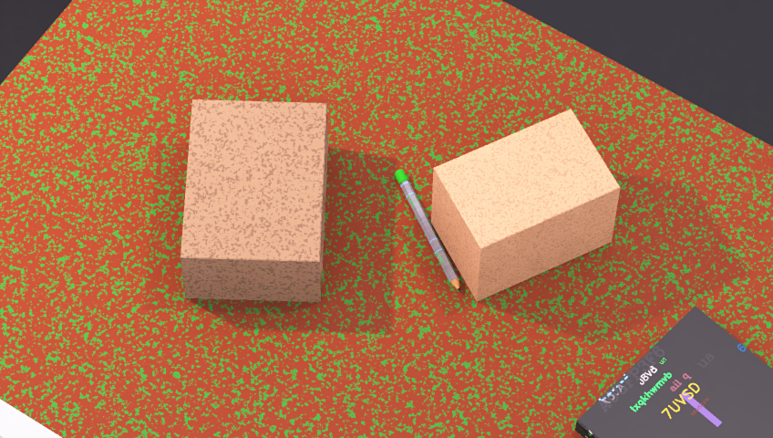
What's the camera depth reading for the pencil seen at <427, 228>?
Answer: The depth is 2.34m.
What's the camera depth reading for the box seen at <255, 201>?
Answer: The depth is 2.28m.
What's the camera depth reading for the surface at <751, 428>?
Answer: The depth is 2.24m.
